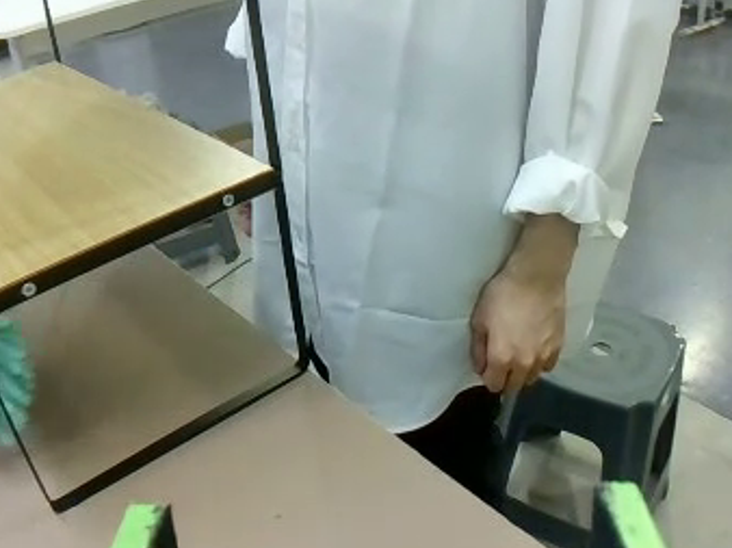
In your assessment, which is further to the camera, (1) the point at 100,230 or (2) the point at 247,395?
(2) the point at 247,395

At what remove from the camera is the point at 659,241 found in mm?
2226

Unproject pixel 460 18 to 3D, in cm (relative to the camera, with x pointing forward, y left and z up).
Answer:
(53.4, -6.7, 18.2)

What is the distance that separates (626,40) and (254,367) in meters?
0.357

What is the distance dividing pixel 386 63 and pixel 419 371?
0.282 m

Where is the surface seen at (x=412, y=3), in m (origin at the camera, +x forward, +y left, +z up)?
(0.537, -0.034, 0.194)

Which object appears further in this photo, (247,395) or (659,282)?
(659,282)

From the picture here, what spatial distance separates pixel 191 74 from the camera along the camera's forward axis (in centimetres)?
371.4

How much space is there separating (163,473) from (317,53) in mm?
332

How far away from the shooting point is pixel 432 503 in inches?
17.94

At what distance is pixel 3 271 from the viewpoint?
394 millimetres

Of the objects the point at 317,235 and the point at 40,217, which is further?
the point at 317,235

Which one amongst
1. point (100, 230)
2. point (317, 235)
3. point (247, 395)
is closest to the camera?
point (100, 230)

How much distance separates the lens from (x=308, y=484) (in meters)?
0.474

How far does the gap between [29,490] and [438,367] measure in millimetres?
372

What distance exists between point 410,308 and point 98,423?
0.915ft

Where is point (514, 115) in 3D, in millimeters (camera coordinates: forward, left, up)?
(579, -113, 120)

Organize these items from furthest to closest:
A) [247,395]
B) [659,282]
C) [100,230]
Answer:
[659,282]
[247,395]
[100,230]

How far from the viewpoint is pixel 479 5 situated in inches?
20.84

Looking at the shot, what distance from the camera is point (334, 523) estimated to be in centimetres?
44.8

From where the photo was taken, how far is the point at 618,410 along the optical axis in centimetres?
111.9

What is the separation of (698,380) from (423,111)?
1409 mm

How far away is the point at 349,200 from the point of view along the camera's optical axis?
25.11 inches
